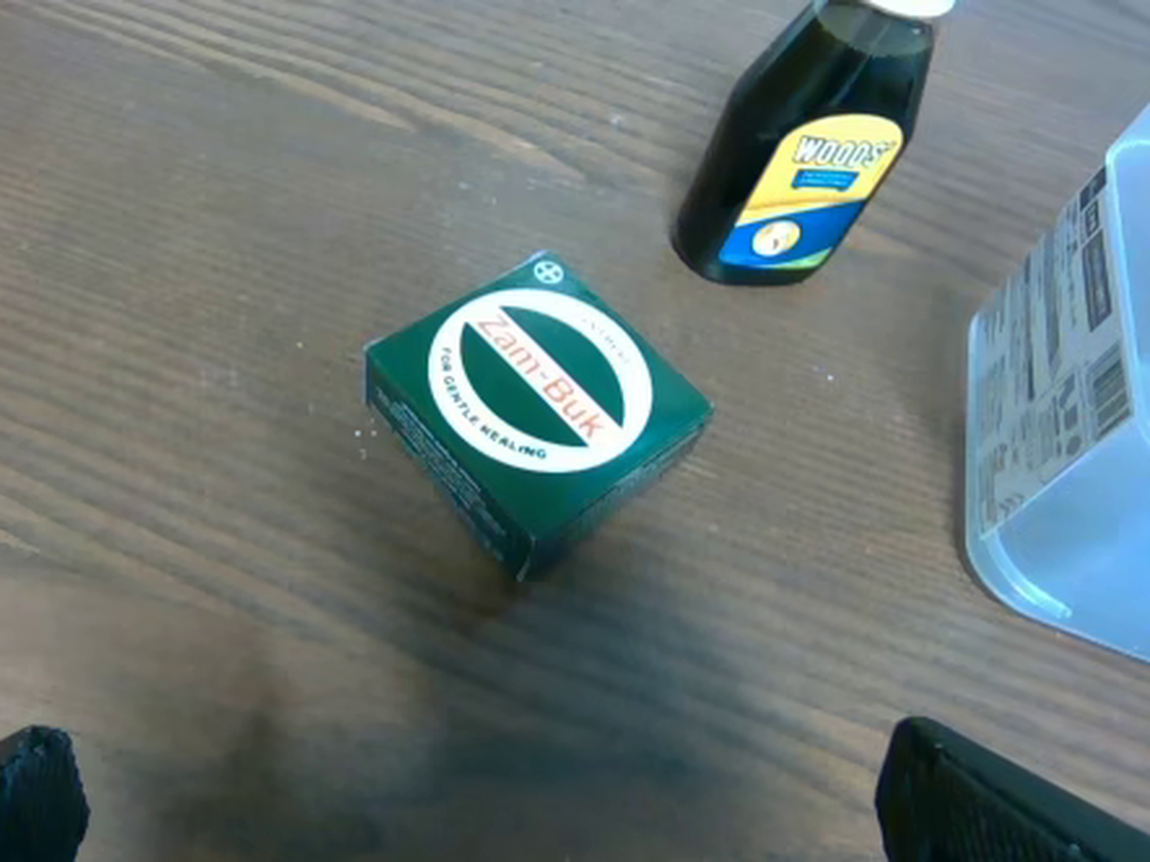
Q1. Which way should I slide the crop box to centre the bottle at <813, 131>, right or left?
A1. Right.

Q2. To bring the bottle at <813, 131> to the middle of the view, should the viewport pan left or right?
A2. Right.

